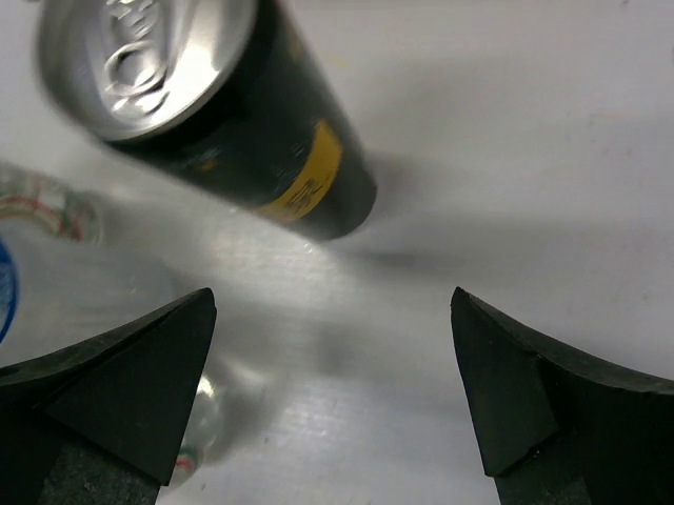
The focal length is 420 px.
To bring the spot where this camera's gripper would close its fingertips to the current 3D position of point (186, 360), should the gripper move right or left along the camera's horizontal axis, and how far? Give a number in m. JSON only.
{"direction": "left", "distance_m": 0.043}

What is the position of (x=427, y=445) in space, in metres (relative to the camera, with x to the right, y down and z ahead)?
(0.039, 0.094, 0.197)

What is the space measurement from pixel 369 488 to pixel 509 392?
0.136 m

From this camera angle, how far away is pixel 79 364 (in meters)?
0.081

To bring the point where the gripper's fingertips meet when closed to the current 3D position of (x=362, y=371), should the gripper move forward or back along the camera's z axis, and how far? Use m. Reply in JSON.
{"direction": "forward", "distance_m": 0.060}

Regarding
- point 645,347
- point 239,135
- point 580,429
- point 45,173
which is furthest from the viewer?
point 45,173

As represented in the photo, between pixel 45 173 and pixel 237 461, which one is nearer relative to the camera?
pixel 237 461

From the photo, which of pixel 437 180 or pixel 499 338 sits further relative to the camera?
pixel 437 180

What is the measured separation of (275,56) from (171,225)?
0.182 m

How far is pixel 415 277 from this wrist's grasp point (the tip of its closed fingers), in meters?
0.074

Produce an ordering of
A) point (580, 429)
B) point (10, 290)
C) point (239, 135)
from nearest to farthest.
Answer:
point (580, 429) < point (239, 135) < point (10, 290)

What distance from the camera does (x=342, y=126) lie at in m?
0.139

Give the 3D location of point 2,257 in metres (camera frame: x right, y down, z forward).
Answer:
(-0.120, 0.002, 0.143)

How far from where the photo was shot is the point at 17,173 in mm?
213

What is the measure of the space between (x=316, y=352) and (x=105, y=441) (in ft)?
0.446

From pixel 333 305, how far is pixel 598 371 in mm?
151

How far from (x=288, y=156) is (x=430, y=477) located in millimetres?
167

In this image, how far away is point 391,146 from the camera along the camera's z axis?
224mm

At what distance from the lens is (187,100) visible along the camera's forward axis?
8.1 centimetres

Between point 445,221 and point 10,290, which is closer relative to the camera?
point 10,290

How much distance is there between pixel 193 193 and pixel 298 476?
6.56 inches

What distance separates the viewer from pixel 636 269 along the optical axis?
19.0 cm

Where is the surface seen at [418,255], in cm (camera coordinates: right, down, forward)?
(3.7, 0.2, 21.2)

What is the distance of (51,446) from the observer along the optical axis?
69mm

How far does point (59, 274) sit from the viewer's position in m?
0.165

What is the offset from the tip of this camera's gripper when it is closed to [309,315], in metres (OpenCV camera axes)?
(-0.014, 0.016, 0.070)

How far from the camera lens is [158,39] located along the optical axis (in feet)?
0.272
